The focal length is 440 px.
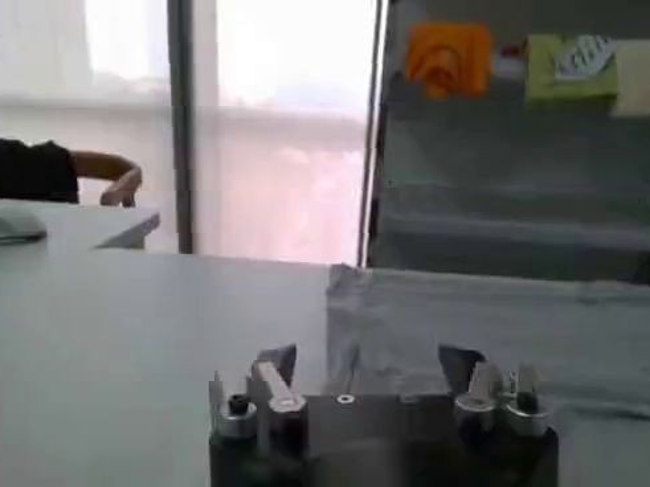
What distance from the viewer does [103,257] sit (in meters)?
0.519

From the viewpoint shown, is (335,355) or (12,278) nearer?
(335,355)

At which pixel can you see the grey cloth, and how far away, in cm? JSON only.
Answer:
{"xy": [554, 331], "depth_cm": 39.8}

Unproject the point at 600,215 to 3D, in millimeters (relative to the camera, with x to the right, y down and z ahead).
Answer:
(759, -78, 1171)

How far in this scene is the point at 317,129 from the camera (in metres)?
1.581

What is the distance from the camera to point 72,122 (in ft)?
5.548

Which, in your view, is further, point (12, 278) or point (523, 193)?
point (523, 193)

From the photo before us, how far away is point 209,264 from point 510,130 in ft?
3.697

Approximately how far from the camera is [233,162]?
5.459 ft

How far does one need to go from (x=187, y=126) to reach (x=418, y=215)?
3.303ft

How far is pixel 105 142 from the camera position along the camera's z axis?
1.702 metres

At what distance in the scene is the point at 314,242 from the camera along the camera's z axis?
171.1cm

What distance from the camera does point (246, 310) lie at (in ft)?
1.344

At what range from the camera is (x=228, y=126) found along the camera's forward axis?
1.628 meters

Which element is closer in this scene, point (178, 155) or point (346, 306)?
point (346, 306)

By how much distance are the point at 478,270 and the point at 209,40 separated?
1223 mm

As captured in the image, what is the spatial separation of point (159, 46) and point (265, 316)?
1.507m

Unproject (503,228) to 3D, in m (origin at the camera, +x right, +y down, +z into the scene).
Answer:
(0.426, -0.036, 1.024)
